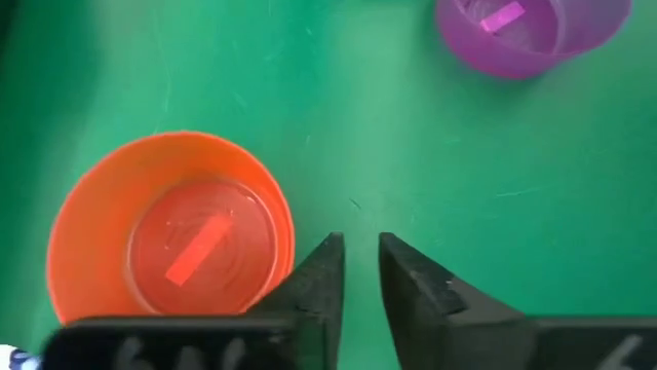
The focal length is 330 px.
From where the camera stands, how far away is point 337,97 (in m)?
0.22

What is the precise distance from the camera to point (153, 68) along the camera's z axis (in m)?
0.22

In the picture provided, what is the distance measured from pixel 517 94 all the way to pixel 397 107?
85 millimetres

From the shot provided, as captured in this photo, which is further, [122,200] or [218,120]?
[218,120]

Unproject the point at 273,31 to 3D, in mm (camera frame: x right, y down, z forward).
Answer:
(-40, -109, 229)

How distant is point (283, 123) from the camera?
21.7cm

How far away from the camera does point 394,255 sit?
8.6cm

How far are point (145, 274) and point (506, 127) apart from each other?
247 mm

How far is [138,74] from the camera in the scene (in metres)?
0.22

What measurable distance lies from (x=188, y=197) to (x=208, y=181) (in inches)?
0.63

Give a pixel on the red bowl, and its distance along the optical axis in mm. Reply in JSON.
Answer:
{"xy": [168, 236], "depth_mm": 199}

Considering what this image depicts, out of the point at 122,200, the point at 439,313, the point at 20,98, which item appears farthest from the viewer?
the point at 20,98

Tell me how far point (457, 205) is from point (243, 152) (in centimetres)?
13.5

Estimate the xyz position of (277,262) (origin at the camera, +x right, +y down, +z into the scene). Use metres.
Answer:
(-0.031, 0.043, 0.194)

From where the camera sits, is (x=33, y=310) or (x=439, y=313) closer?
(x=439, y=313)

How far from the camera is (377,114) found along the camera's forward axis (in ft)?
0.72

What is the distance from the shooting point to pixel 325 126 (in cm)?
21.8

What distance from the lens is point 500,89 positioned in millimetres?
228
